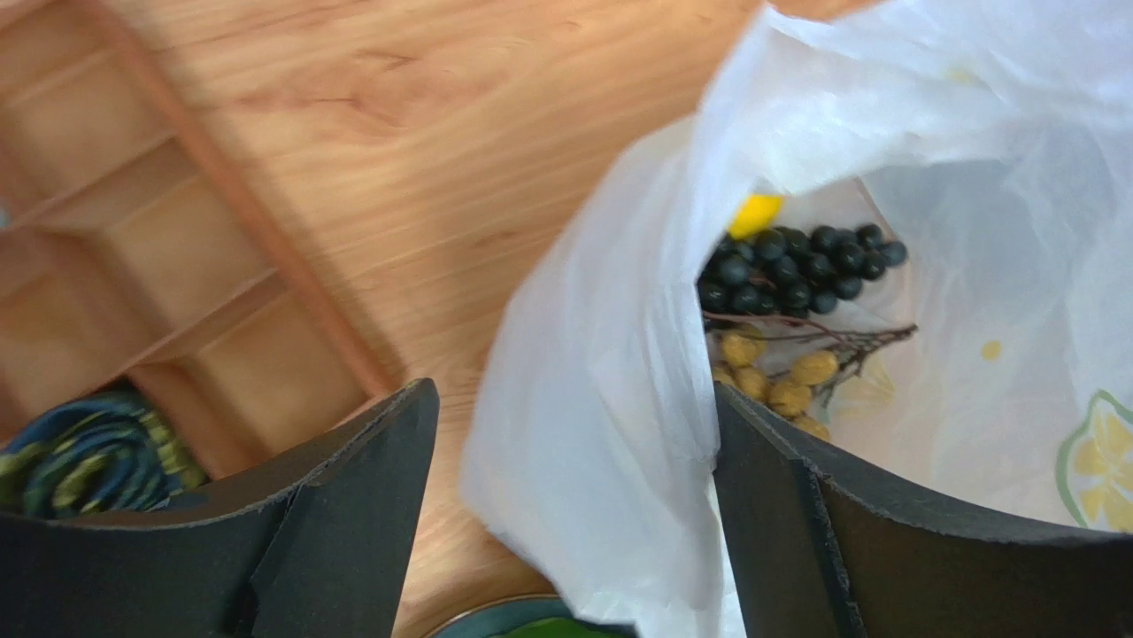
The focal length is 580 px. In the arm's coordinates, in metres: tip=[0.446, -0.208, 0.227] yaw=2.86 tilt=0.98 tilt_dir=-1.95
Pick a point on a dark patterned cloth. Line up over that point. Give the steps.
Dark patterned cloth: at (96, 459)
Where the gripper would land: (522, 385)
Offset right in the picture: about -0.207 m
Offset up in the picture: about -0.037 m
Picture right, in the arm's axes = (cos(yaw), sin(yaw)) = (cos(2.86), sin(2.86)) = (-0.961, 0.278)
Picture up, in the arm's axes = (-sin(yaw), cos(yaw)) = (-0.278, -0.961)
Move = offset right * picture right + offset up * picture up = -0.207 * (-0.961, 0.278) + (-0.037) * (-0.278, -0.961) = (0.209, -0.022) m
New position = tip + move = (0.446, -0.208) + (0.209, -0.022) = (0.655, -0.230) m
Distance to move = sqrt(0.209^2 + (-0.022)^2) = 0.210 m
Lined up before moving (within 0.02 m)? 0.210 >= 0.02, so no
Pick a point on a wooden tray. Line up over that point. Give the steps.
Wooden tray: at (163, 295)
Where the gripper would land: (522, 385)
Offset right in the picture: about -0.203 m
Offset up in the picture: about 0.048 m
Picture right, in the arm's axes = (cos(yaw), sin(yaw)) = (cos(2.86), sin(2.86)) = (-0.961, 0.278)
Picture up, in the arm's axes = (-sin(yaw), cos(yaw)) = (-0.278, -0.961)
Move = offset right * picture right + offset up * picture up = -0.203 * (-0.961, 0.278) + 0.048 * (-0.278, -0.961) = (0.182, -0.103) m
New position = tip + move = (0.446, -0.208) + (0.182, -0.103) = (0.628, -0.311) m
Distance to move = sqrt(0.182^2 + (-0.103)^2) = 0.209 m
Lined up before moving (within 0.02 m)? 0.209 >= 0.02, so no
